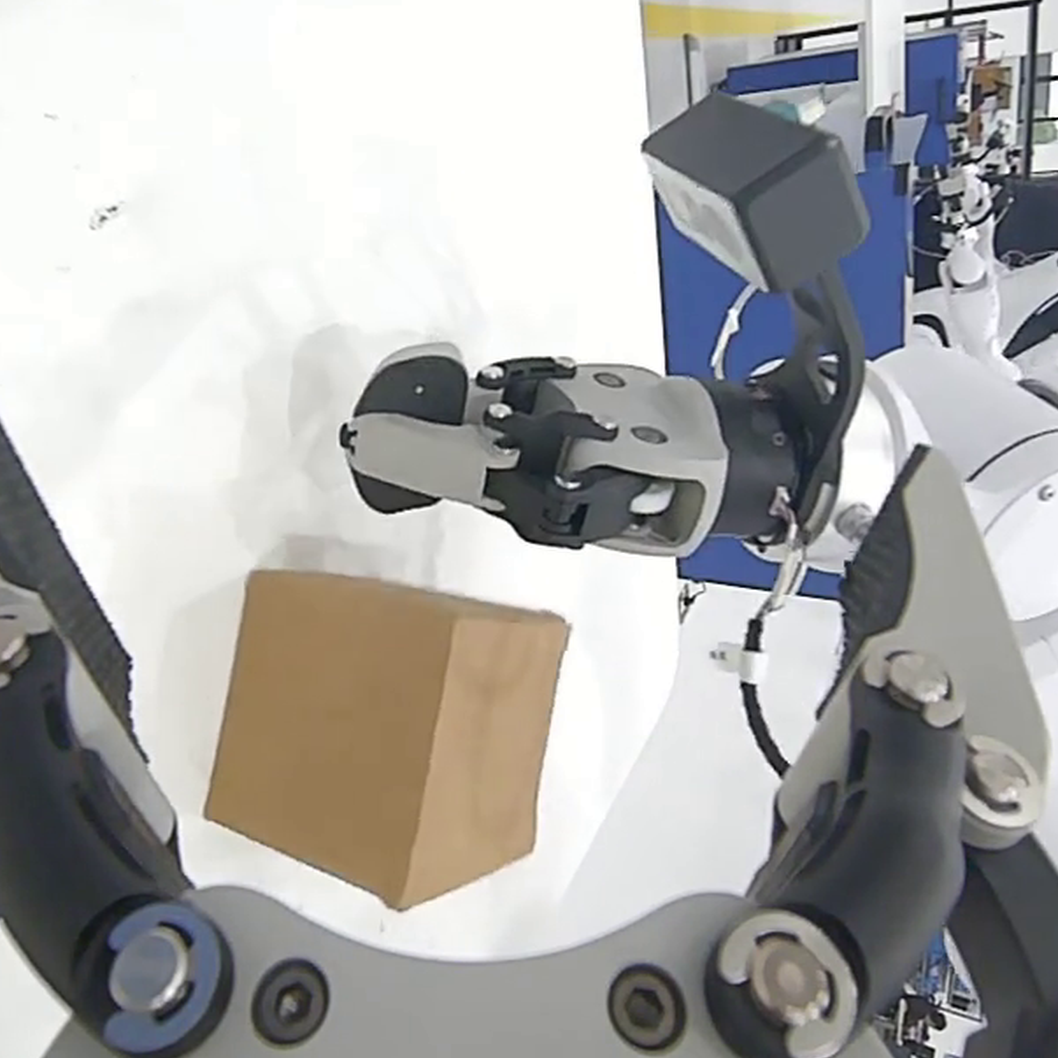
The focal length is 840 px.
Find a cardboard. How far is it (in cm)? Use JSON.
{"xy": [388, 716], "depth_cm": 24.5}
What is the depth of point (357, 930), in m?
0.337
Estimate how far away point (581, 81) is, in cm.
47.4
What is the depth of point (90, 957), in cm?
6.0
